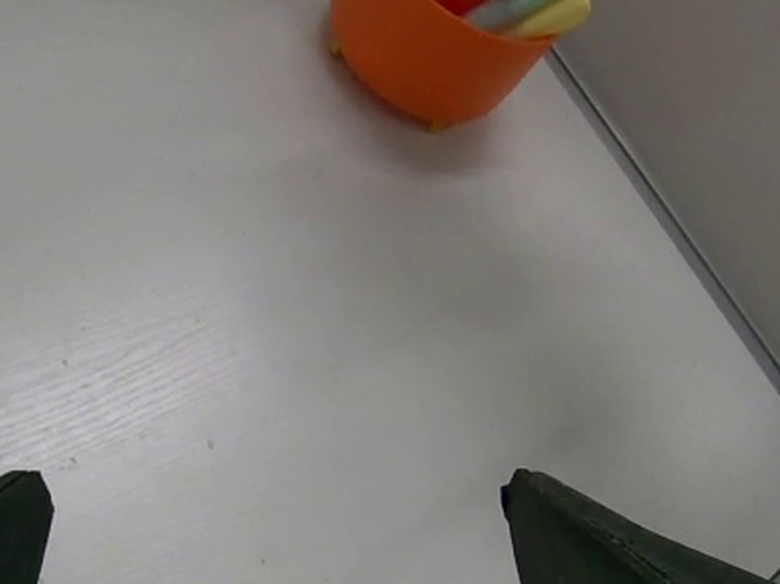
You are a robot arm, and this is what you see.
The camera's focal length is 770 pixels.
1. Figure out whether the yellow marker @ x=565, y=14 lies left or right of the hand.
right
2. How far forward of the tool tip is the yellow marker @ x=565, y=14, along the tool axis? No need to be exact. Write numbers in words.
forty centimetres
